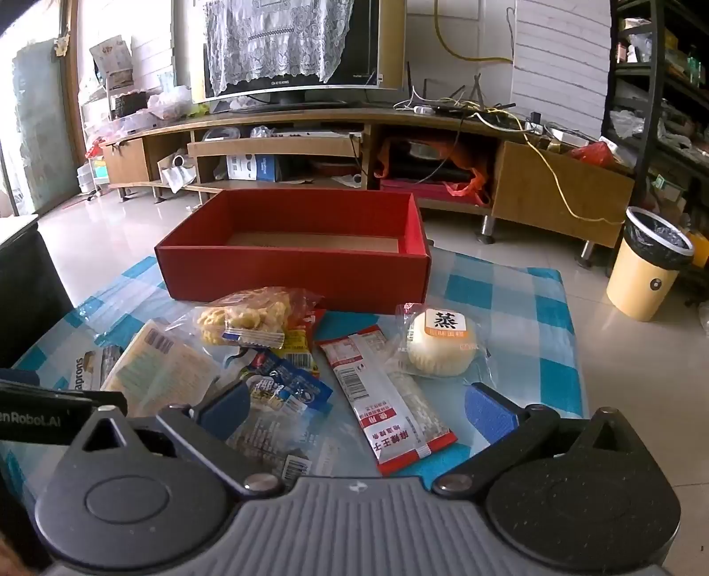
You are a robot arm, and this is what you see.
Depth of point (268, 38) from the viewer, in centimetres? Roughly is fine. Somewhere near 90 centimetres.
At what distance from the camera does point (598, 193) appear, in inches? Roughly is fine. Close to 28 inches.
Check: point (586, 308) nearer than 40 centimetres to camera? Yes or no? no
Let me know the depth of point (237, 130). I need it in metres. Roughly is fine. 1.01 metres.
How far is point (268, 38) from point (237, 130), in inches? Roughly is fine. Roughly 16 inches in a straight line.
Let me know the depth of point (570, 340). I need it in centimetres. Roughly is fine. 31 centimetres, roughly.
